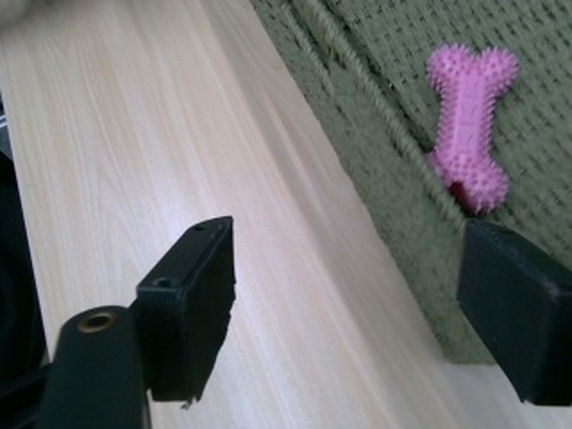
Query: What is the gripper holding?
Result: Nothing, its jaws are open.
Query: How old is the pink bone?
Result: The photo can't show how old the pink bone is.
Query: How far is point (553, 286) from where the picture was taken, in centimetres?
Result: 6.5 cm
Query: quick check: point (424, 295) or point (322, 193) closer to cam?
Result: Point (424, 295)
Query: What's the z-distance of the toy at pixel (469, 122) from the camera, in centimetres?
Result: 23.5 cm
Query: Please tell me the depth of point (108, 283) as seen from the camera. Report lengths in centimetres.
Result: 28.7 cm
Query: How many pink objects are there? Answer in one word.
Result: One
